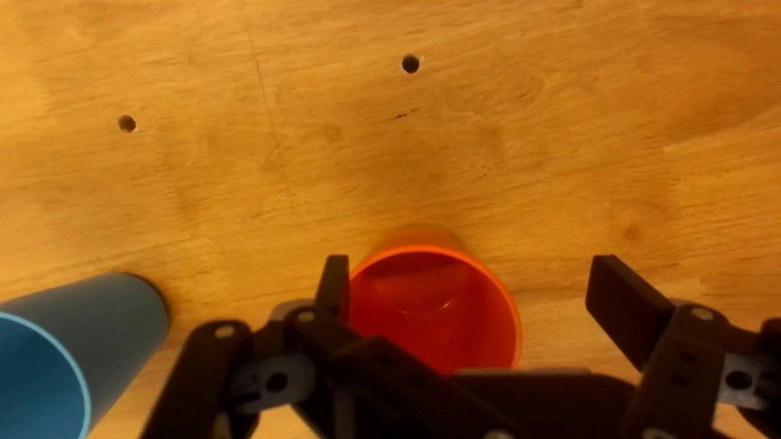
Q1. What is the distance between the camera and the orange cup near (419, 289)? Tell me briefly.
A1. Approximately 0.259 m.

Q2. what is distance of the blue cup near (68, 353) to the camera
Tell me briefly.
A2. Estimated at 0.188 m.

